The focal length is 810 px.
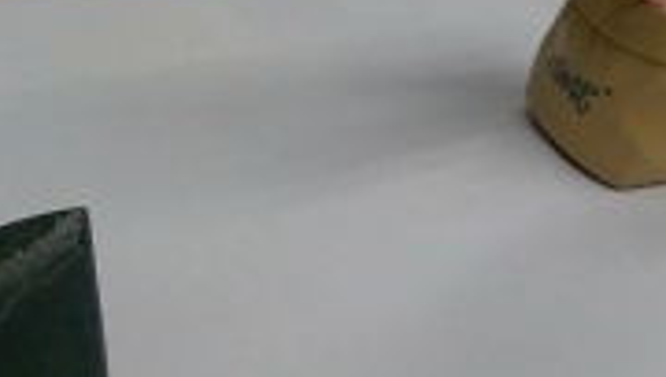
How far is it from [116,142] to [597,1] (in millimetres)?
187

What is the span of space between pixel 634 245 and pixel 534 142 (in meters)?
0.069

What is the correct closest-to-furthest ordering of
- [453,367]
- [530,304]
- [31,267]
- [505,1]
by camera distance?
[31,267]
[453,367]
[530,304]
[505,1]

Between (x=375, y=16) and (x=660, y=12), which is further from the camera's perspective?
(x=375, y=16)

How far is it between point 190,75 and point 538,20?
216mm

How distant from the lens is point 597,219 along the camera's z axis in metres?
0.303

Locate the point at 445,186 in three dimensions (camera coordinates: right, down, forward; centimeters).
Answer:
(4.4, -0.1, 30.6)

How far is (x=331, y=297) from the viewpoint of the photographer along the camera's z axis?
0.249m

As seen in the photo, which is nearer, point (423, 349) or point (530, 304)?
point (423, 349)

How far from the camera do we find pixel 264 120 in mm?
324

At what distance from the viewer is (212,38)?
372 millimetres

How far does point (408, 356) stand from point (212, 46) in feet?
0.620

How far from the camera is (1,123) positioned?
29.4cm

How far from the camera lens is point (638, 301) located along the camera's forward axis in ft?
0.878

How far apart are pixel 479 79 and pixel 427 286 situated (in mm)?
154

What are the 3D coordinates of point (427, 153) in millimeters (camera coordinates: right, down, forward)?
(39, -14, 322)

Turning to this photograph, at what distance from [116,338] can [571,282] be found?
14.8 centimetres

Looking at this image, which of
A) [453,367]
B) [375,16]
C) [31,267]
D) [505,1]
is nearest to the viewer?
[31,267]

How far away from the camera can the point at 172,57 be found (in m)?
0.352

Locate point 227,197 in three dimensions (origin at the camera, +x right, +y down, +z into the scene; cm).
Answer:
(-3.5, 0.3, 28.0)

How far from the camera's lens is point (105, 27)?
1.192 feet

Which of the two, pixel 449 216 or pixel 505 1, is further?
pixel 505 1

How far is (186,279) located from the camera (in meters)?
0.246
